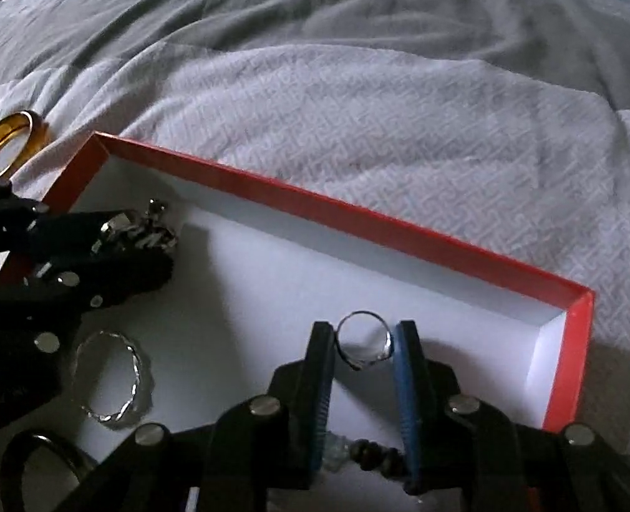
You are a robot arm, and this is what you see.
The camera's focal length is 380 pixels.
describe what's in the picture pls Black gripper jaws hold a thin silver ring over an open red-edged box with a white inside, with other jewellery around and a second black gripper at left, all on a grey textured cloth.
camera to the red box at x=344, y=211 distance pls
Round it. 11 centimetres
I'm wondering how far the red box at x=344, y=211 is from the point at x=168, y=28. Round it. 23 centimetres
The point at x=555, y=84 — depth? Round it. 16 centimetres
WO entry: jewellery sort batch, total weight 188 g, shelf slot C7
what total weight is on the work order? The work order lists a total weight of 188 g.
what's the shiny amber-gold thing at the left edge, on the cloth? a gold-coloured ring
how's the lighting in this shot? It's fairly dim, with soft shadows across the scene.
